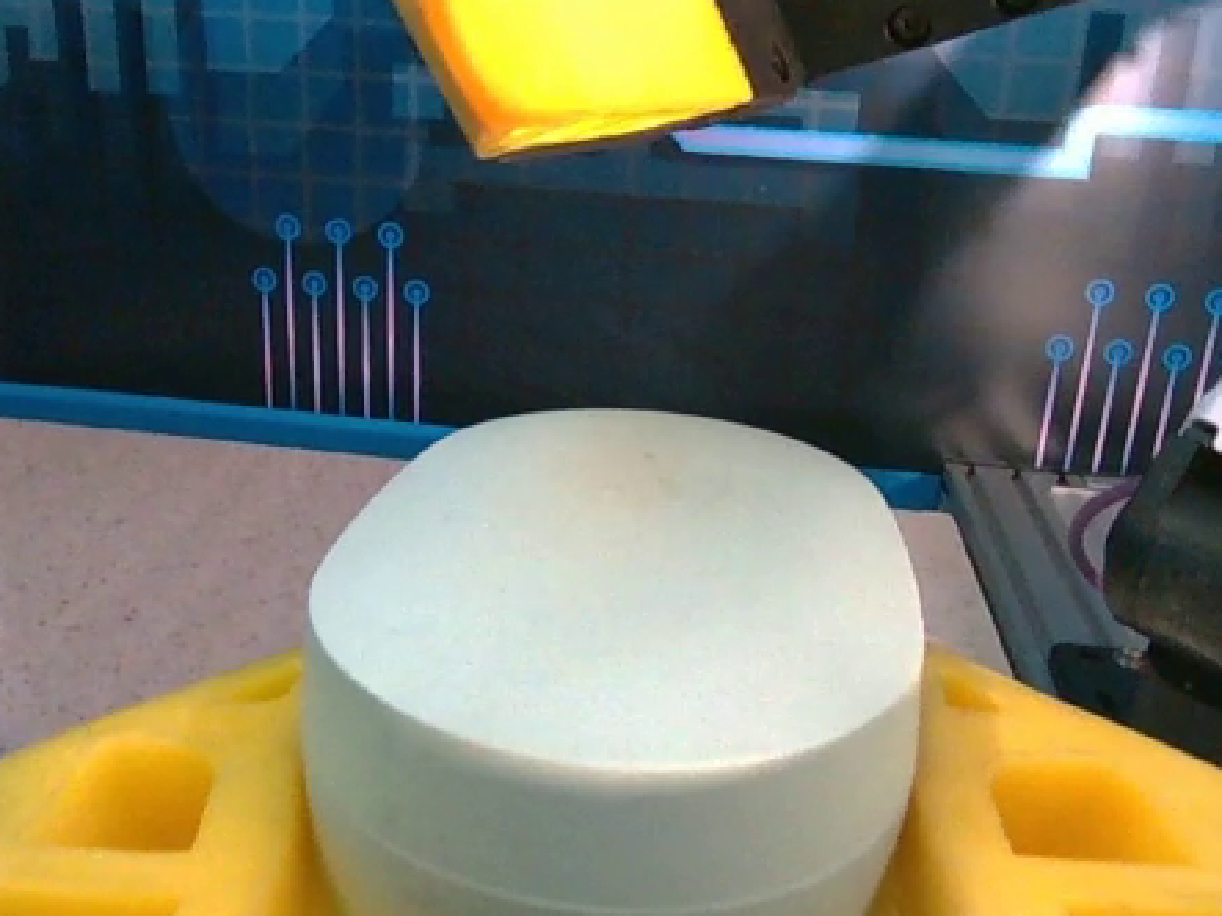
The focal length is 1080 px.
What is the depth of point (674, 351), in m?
0.730
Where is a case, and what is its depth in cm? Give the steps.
Location: (613, 680)
Edges: (304, 693), (919, 693)
Span in pixels = 919 - 304 = 615 px
True span ≈ 3.4 cm
Depth = focal length · true span / span in pixels = 1080 · 3.4 / 615 = 6.0 cm
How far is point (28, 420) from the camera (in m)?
0.722
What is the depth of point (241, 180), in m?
0.734
